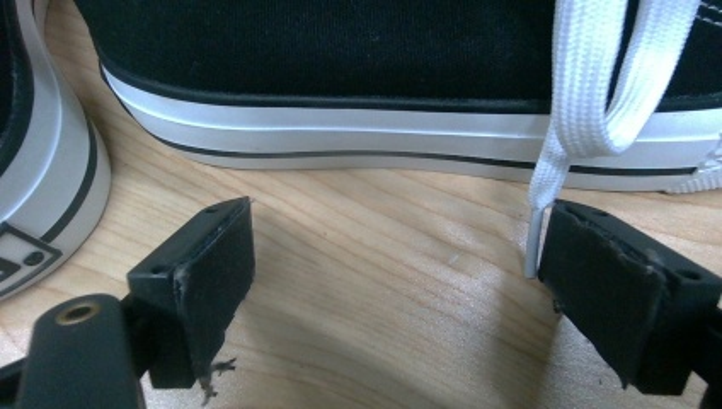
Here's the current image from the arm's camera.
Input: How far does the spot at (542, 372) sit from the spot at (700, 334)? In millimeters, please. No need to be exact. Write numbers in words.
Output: Thirty-eight millimetres.
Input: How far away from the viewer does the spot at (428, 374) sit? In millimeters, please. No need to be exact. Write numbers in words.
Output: Ninety-one millimetres.
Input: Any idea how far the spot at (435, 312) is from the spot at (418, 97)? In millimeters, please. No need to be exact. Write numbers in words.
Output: Fifty-five millimetres.
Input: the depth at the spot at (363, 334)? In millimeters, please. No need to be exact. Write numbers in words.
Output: Ninety-five millimetres.
